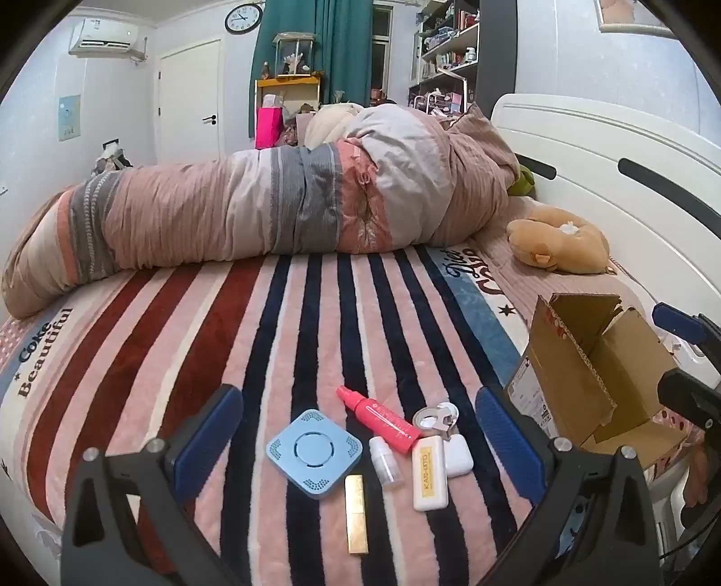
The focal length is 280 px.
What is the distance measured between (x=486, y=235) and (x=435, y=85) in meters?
1.94

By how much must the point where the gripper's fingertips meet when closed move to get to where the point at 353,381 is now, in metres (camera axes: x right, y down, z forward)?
(-0.009, 0.068, 0.234)

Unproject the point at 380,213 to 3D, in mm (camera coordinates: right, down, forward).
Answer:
(44, -203, 589)

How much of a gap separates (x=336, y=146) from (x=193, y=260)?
43.5 cm

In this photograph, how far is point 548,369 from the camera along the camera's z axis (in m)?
0.23

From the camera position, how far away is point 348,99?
2.19m

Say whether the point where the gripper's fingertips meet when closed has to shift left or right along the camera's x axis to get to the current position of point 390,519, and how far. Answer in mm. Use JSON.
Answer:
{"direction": "right", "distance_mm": 31}

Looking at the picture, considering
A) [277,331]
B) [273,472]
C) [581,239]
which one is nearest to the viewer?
[273,472]

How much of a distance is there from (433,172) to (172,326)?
0.59 m

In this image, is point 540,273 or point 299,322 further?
point 540,273

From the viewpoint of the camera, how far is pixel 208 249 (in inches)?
21.02

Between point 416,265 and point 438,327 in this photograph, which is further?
point 416,265

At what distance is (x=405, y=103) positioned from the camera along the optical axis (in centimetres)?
232.8

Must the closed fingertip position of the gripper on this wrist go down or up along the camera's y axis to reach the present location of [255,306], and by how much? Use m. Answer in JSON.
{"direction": "up", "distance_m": 0.033}

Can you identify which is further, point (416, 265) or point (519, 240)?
point (416, 265)

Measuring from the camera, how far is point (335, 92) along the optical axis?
6.980ft

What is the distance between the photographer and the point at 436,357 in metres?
0.41

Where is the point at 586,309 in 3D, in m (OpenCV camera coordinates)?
(0.278, 0.005, 0.255)

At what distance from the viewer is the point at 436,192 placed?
0.54m

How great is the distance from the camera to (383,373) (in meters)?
0.38

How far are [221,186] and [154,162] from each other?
10.154ft

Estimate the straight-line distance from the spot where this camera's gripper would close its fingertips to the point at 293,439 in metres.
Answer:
0.18

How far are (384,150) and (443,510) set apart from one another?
62.7 centimetres

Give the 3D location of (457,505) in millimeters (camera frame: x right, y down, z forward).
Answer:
(104, 214, 224)

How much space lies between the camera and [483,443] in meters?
0.29

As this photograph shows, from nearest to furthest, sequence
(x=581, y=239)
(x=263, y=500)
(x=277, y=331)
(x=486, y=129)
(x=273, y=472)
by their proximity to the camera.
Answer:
(x=263, y=500), (x=273, y=472), (x=277, y=331), (x=581, y=239), (x=486, y=129)

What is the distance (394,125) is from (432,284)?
374 millimetres
